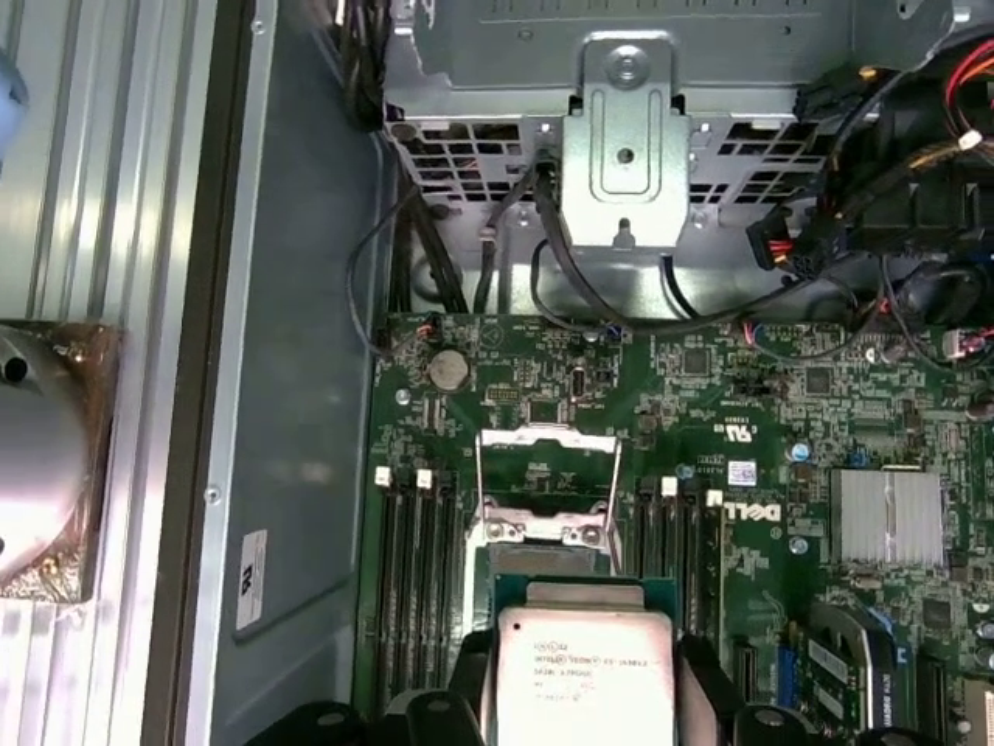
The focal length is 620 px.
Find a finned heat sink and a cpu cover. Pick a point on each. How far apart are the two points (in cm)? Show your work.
Finned heat sink: at (887, 518), depth ≈ 27.8 cm
Cpu cover: at (549, 468), depth ≈ 30.5 cm
Difference across the image ≈ 15.3 cm
Depth difference = 30.5 − 27.8 = 2.7 cm
Distance = √(difference across the image² + depth difference²) = √(15.3² + 2.7²) = 15.5 cm
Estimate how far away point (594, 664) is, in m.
0.139
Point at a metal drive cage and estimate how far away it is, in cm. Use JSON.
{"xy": [622, 139], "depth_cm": 23.5}
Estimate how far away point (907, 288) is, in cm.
28.6
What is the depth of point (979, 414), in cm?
28.5
